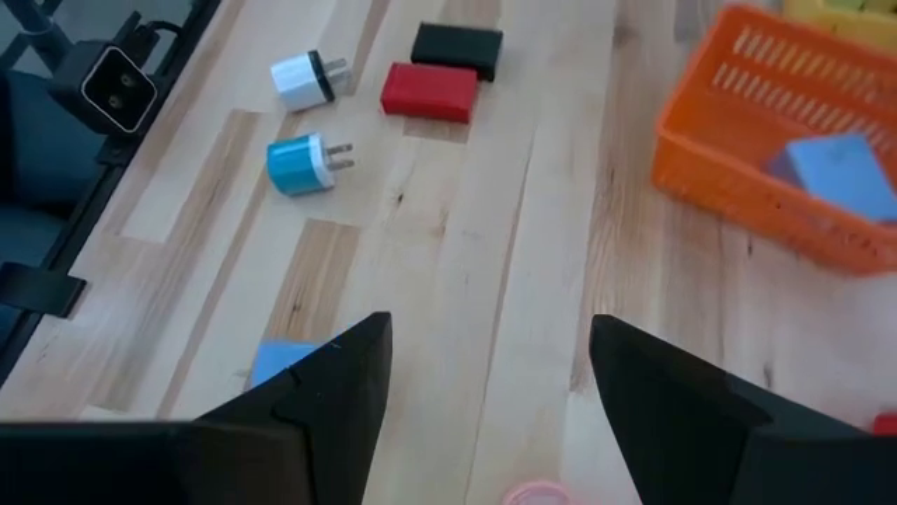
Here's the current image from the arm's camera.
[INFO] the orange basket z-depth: 28.6 cm
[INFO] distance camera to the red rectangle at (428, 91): 30.8 cm
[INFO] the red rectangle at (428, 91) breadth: 3.6 cm
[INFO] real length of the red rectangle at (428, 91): 6.4 cm
